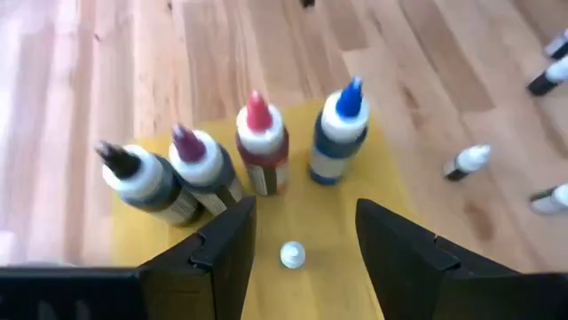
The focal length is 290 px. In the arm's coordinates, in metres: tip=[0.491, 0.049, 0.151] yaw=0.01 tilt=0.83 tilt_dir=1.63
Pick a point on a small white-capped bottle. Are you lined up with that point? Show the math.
Small white-capped bottle: at (472, 159)
Spot straight below the gripper: (309, 264)
Error right in the image ≈ 0.129 m
Error up in the image ≈ 0.070 m
Image right, in the arm's axes = (cos(yaw), sin(yaw)) = (cos(0.01), sin(0.01)) = (1.000, 0.010)
Image up, in the arm's axes = (-sin(yaw), cos(yaw)) = (-0.010, 1.000)
Move = error right · image right + error up · image up = 0.129 · (1.000, 0.010) + 0.070 · (-0.010, 1.000) = (0.128, 0.071) m
New position = tip + move = (0.491, 0.049) + (0.128, 0.071) = (0.619, 0.120) m
Distance to move = √(0.128² + 0.071²) = 0.146 m
Lined up (within 0.02 m)? 0.146 ≥ 0.02, so no
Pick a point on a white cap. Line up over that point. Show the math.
White cap: at (293, 252)
Spot straight below the gripper: (309, 264)
Error right in the image ≈ -0.011 m
Error up in the image ≈ 0.001 m
Image right, in the arm's axes = (cos(yaw), sin(yaw)) = (cos(0.01), sin(0.01)) = (1.000, 0.010)
Image up, in the arm's axes = (-sin(yaw), cos(yaw)) = (-0.010, 1.000)
Move = error right · image right + error up · image up = -0.011 · (1.000, 0.010) + 0.001 · (-0.010, 1.000) = (-0.011, 0.001) m
New position = tip + move = (0.491, 0.049) + (-0.011, 0.001) = (0.480, 0.050) m
Distance to move = √((-0.011)² + 0.001²) = 0.011 m
Lined up already (within 0.02 m)? 0.011 < 0.02, so yes
